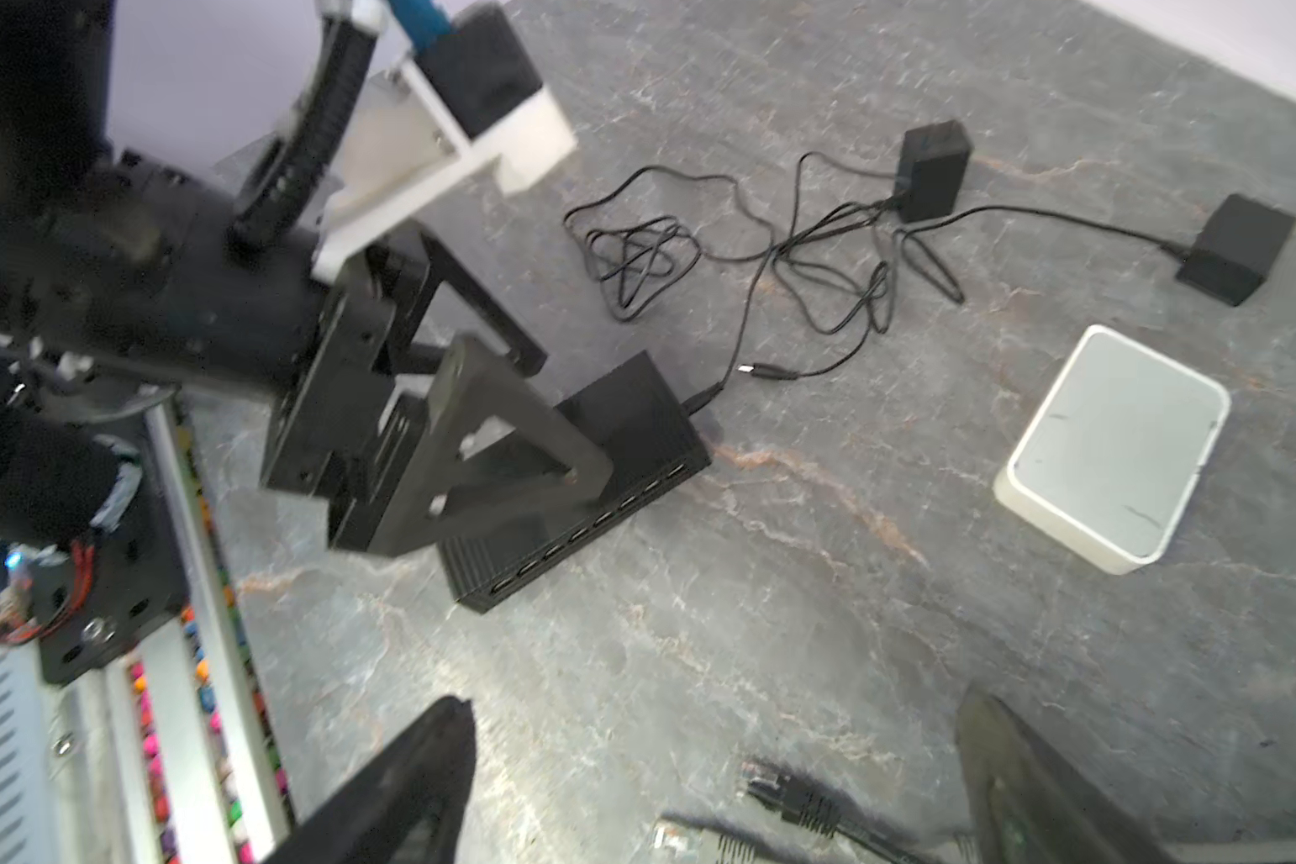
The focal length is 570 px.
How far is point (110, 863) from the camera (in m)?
0.26
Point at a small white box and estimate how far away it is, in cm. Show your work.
Position in the image: (1101, 471)
Opposite edges: (1063, 543), (1173, 360)
Apparent span = sqrt((1173 - 1063)**2 + (543 - 360)**2) = 214 px
True span ~ 10.7 cm
Depth = focal length * true span / apparent span = 570 * 10.7 / 214 = 28.5 cm
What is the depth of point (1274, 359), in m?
0.30
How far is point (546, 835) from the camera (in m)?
0.25
